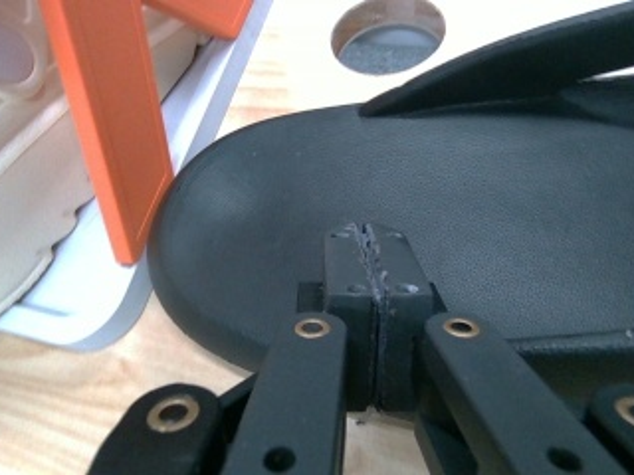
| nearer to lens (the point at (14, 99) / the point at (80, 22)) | point at (80, 22) |
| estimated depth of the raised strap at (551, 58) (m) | 0.125 |
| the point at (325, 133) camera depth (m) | 0.163 |
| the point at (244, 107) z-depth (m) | 0.187 |
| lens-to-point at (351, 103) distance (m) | 0.168 |
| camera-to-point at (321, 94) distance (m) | 0.182 |
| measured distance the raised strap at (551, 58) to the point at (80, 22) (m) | 0.133 |
